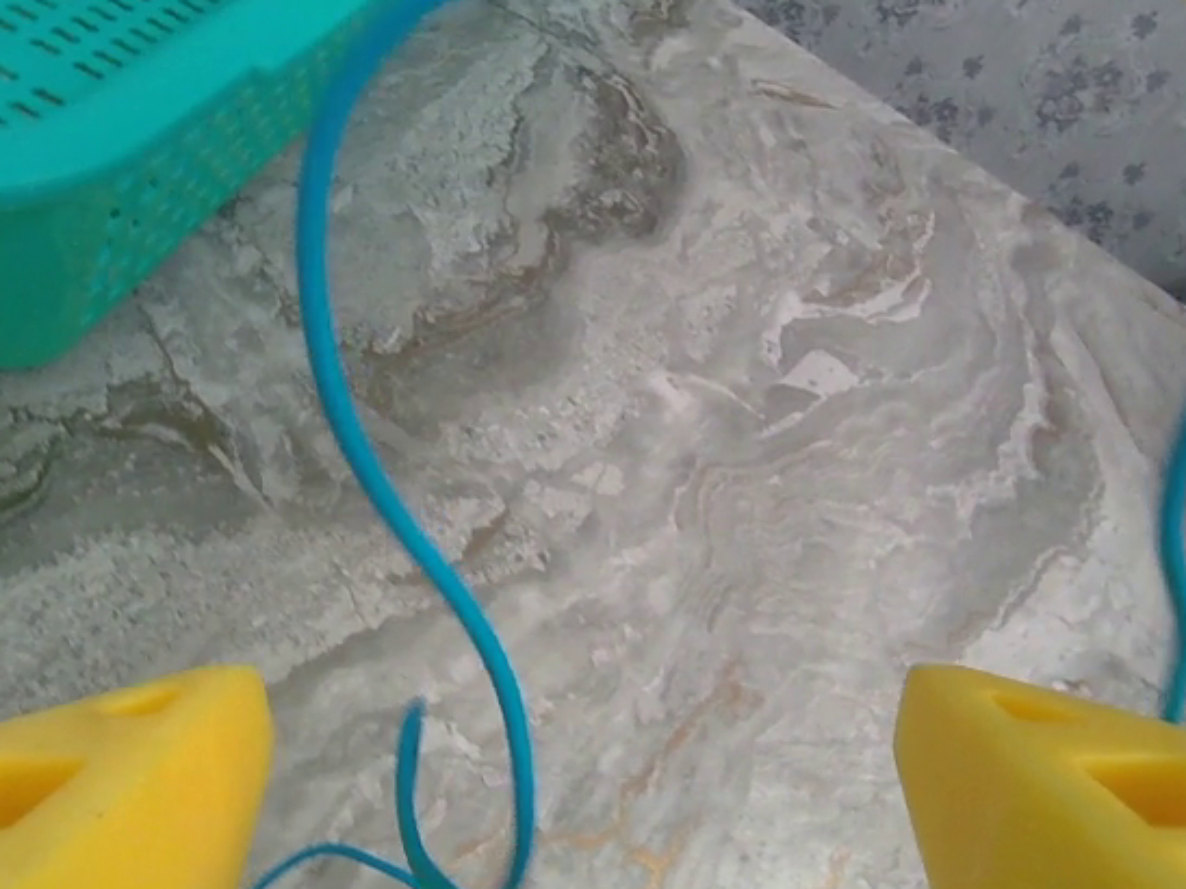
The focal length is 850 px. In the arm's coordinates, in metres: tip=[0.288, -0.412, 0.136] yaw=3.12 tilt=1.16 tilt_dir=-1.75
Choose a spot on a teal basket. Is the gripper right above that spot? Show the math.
Teal basket: pixel (94, 174)
Spot straight below the gripper: (394, 884)
Offset right in the image ≈ -0.075 m
Offset up in the image ≈ 0.071 m
Image right, in the arm's axes = (cos(yaw), sin(yaw)) = (cos(3.12), sin(3.12)) = (-1.000, 0.022)
Image up, in the arm's axes = (-sin(yaw), cos(yaw)) = (-0.022, -1.000)
Move = offset right × image right + offset up × image up = -0.075 × (-1.000, 0.022) + 0.071 × (-0.022, -1.000) = (0.073, -0.073) m
Goal = tip + move = (0.288, -0.412) + (0.073, -0.073) = (0.361, -0.485) m
Length of the move = √(0.073² + (-0.073)²) = 0.103 m
Lined up (within 0.02 m)? 0.103 ≥ 0.02, so no
